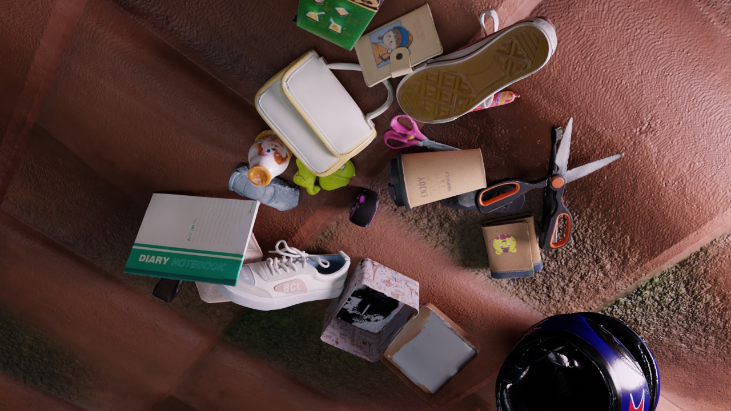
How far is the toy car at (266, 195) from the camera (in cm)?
88.7
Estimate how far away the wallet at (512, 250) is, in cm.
90.2
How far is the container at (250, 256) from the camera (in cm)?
93.7
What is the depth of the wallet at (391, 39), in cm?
71.5
